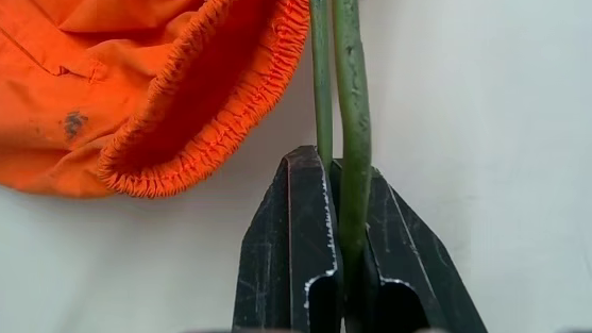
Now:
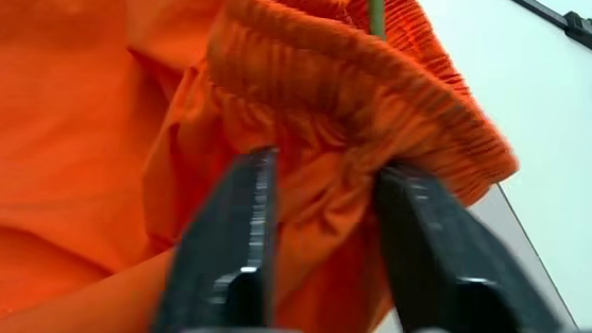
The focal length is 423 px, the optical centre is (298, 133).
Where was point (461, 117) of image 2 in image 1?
moved
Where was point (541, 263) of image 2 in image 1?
out of view
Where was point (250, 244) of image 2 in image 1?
on the gripper
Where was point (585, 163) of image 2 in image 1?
out of view
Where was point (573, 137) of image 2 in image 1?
out of view
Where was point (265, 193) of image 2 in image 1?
on the gripper
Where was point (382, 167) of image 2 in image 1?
moved
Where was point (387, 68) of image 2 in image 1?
moved
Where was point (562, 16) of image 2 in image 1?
out of view
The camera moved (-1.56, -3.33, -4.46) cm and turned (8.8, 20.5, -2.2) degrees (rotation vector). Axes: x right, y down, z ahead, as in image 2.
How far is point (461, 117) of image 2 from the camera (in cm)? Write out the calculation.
Same point in image 1: it moved, so can't triangulate
Depth ~ 8.7 cm
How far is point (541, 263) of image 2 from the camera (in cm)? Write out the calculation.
Same point in image 1: out of view, so can't triangulate
Depth ~ 31.1 cm
